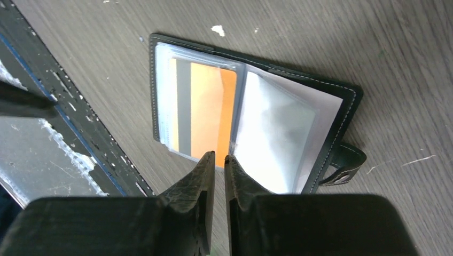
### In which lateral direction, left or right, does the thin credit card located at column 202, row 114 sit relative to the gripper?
left

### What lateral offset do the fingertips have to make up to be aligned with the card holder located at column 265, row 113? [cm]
right by 3.1

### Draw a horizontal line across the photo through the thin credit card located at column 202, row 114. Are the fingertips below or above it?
below

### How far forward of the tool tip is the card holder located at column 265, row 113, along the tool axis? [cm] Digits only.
2.9

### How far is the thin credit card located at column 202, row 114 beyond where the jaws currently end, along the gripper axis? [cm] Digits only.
4.4

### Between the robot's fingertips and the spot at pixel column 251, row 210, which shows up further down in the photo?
the spot at pixel column 251, row 210

